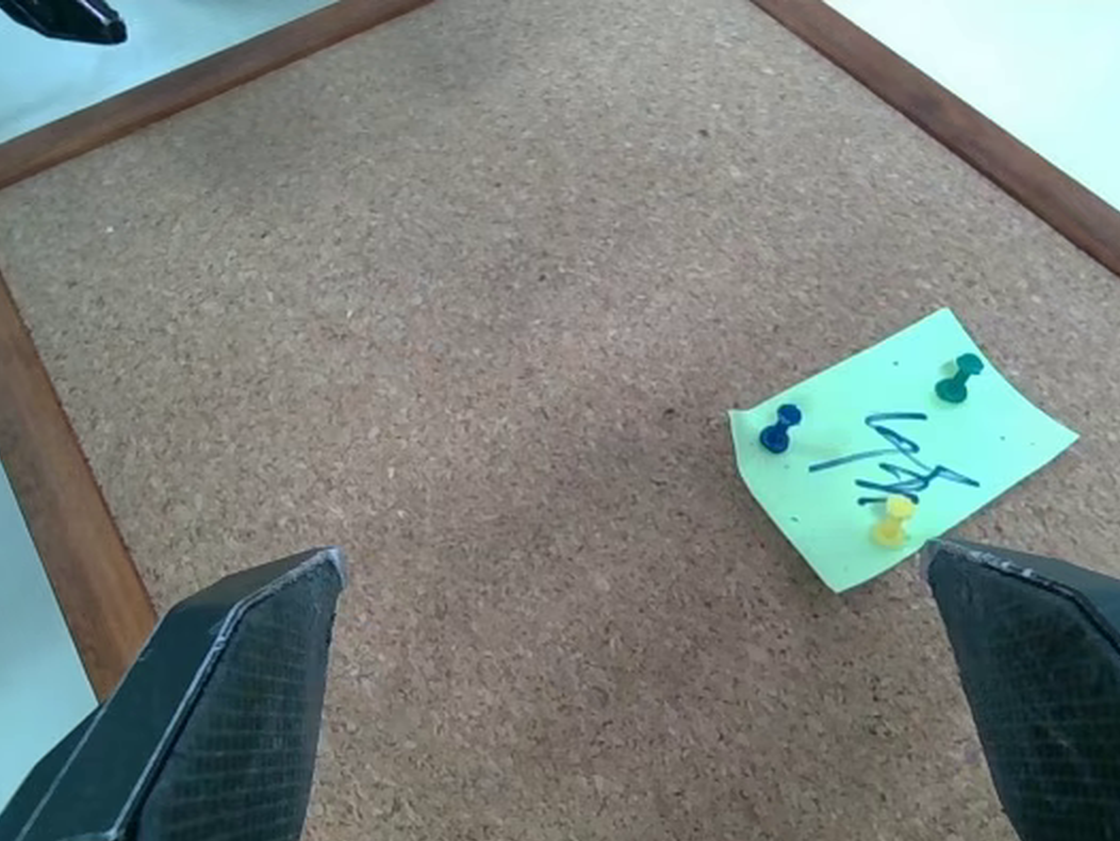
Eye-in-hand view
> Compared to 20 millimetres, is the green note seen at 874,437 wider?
Yep
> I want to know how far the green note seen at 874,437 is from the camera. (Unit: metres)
0.212 metres.
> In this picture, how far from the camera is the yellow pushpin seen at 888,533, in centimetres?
Looks like 19.9 centimetres.
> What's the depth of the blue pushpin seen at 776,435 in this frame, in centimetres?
Somewhere near 21.2 centimetres.
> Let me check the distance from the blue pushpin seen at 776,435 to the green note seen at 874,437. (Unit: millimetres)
Around 25 millimetres.
